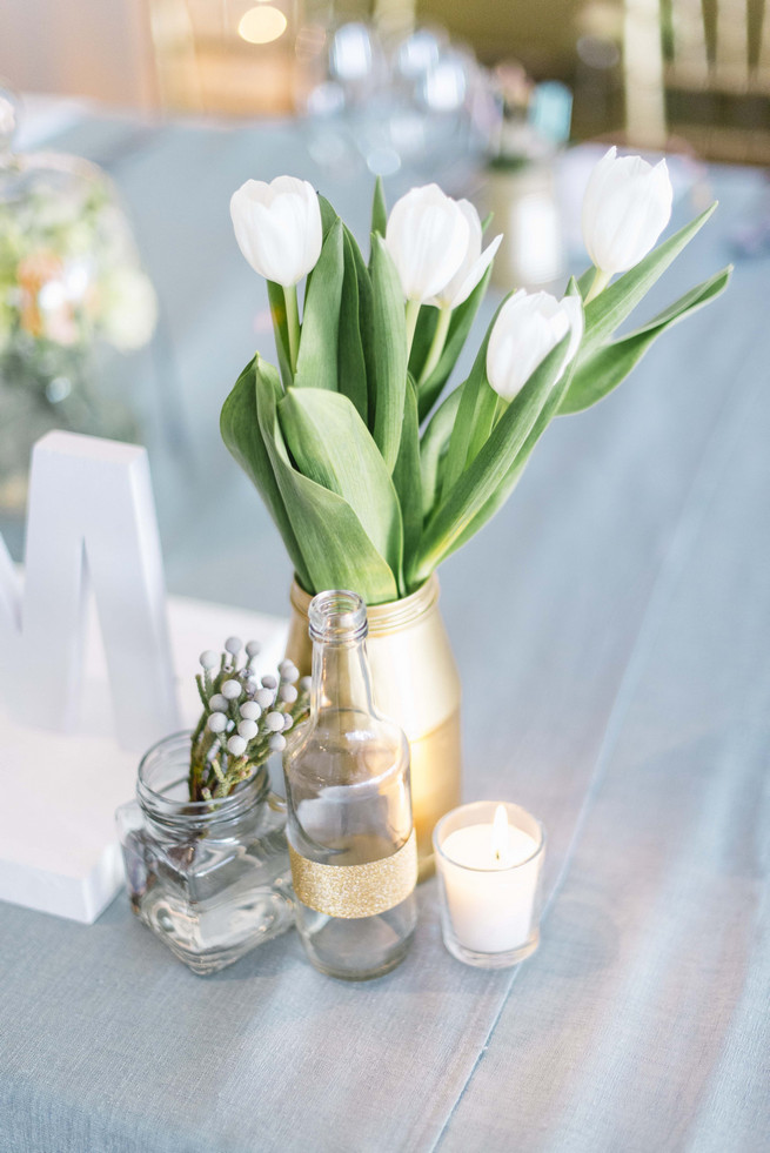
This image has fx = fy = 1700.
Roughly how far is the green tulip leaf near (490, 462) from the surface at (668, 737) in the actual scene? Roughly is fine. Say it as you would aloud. Twenty-eight centimetres
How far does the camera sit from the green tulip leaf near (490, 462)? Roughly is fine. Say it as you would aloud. Seventy-six centimetres
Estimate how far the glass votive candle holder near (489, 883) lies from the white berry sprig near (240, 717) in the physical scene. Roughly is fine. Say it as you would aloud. Fourteen centimetres
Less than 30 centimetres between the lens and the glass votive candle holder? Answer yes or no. No
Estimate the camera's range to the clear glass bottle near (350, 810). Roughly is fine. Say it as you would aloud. Seventy-nine centimetres
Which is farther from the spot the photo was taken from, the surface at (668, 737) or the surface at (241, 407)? The surface at (668, 737)
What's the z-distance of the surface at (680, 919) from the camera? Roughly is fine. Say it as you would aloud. Eighty-six centimetres
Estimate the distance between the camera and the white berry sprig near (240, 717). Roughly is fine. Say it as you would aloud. Seventy-eight centimetres
